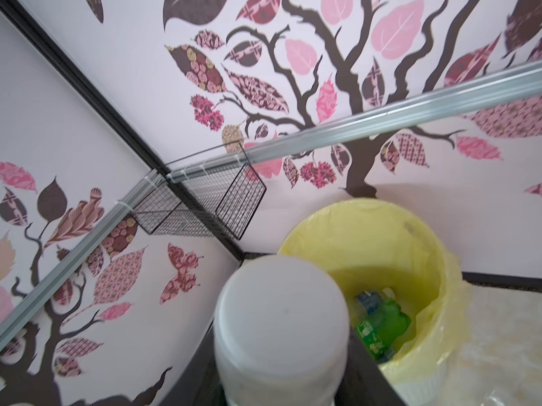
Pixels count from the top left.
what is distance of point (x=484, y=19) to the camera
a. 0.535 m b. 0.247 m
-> b
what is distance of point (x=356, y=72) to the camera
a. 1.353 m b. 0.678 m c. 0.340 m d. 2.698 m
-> c
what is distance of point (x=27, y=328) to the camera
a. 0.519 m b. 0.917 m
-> a
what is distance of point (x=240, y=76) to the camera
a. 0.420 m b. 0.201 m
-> a
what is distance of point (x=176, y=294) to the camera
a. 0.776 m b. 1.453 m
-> a
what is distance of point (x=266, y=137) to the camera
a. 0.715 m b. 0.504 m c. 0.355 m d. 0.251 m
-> b
